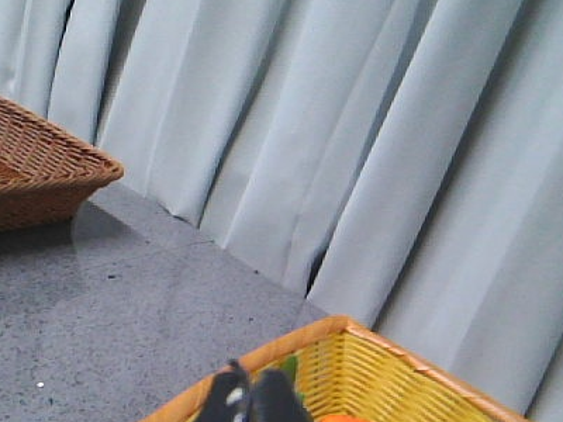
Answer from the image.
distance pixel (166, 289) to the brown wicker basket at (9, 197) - 164 millimetres
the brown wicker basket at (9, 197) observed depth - 561 millimetres
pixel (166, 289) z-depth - 640 millimetres
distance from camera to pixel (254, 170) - 749 millimetres
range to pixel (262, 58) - 769 millimetres
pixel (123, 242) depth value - 695 millimetres
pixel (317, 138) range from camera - 702 millimetres
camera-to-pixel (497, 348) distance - 659 millimetres
